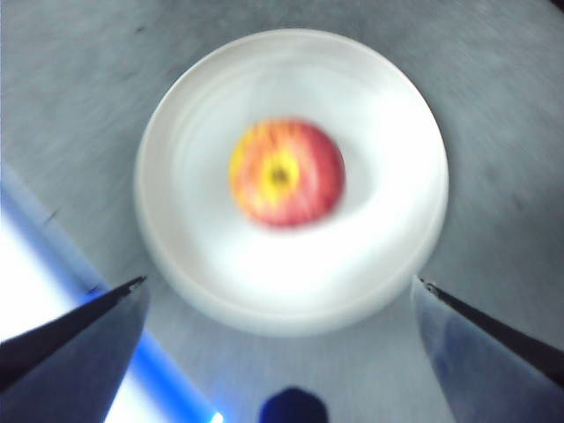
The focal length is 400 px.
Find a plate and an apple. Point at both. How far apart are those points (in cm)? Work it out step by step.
Plate: pixel (308, 279), depth ≈ 27.0 cm
Apple: pixel (286, 166), depth ≈ 22.0 cm
Difference across the image ≈ 7.3 cm
Depth difference = 27.0 − 22.0 = 5.0 cm
Distance = √(difference across the image² + depth difference²) = √(7.3² + 5.0²) = 8.8 cm
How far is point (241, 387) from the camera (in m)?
0.272
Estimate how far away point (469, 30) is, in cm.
28.2
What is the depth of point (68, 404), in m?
0.075
